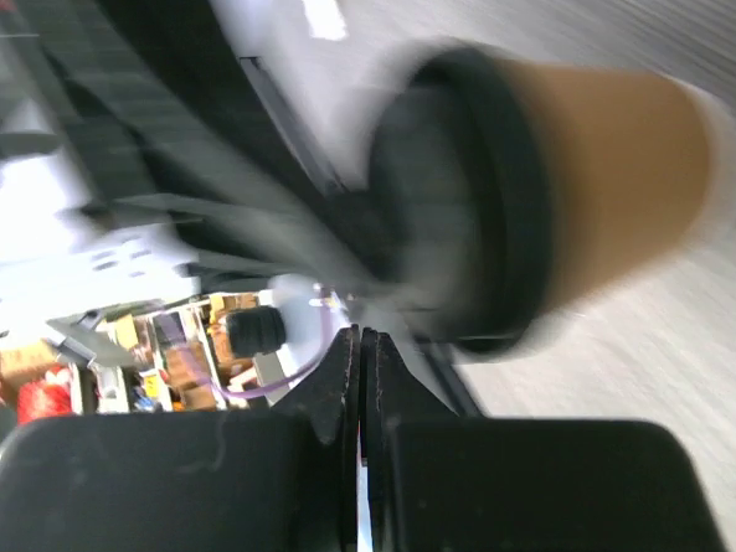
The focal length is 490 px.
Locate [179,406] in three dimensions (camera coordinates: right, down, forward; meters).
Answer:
(-1.502, 1.040, 3.866)

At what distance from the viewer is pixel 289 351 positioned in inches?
36.17

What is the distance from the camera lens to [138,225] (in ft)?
0.56

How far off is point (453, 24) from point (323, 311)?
41.8 centimetres

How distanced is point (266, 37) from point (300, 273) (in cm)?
54.2

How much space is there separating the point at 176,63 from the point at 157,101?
0.42 inches

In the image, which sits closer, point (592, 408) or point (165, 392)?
point (592, 408)

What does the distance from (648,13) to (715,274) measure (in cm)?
9.3

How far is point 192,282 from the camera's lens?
1.450ft

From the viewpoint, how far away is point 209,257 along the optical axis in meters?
0.17

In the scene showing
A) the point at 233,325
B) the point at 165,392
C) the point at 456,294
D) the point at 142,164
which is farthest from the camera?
the point at 165,392

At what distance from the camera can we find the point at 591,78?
122mm

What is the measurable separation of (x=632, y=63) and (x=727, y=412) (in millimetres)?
130

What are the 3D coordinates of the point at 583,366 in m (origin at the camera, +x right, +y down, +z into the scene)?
(0.103, 0.044, 0.229)

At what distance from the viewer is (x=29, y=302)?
0.39 metres

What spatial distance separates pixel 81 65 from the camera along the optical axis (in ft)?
0.41

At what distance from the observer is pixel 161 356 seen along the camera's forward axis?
4.04 m

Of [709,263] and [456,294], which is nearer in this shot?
[456,294]

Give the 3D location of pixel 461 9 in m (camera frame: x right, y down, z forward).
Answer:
(0.049, -0.140, 0.254)

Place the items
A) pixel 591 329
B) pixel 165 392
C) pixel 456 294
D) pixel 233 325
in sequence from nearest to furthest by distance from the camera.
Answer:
pixel 456 294
pixel 591 329
pixel 233 325
pixel 165 392

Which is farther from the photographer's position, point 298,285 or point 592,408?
point 298,285

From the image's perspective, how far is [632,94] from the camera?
124mm

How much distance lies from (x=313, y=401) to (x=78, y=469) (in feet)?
0.19
